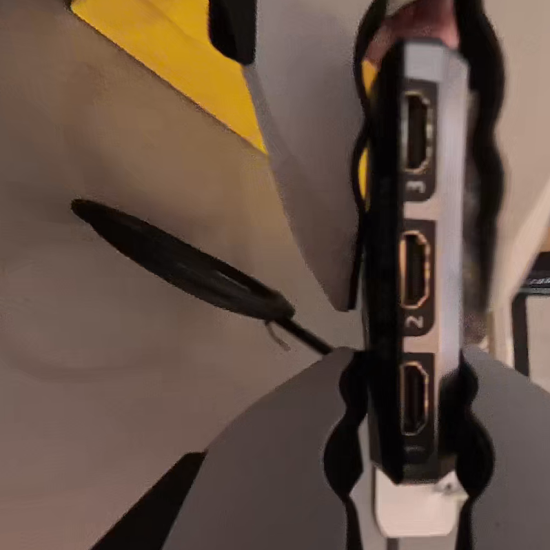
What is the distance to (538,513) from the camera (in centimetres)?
7.0

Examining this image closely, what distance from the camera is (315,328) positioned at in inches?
19.25

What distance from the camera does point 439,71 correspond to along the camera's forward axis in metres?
0.114

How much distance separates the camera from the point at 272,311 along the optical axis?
0.352 meters

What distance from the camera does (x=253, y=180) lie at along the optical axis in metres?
0.482

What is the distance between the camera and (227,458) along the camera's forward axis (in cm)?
9.4

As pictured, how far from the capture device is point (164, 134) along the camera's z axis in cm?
43.0
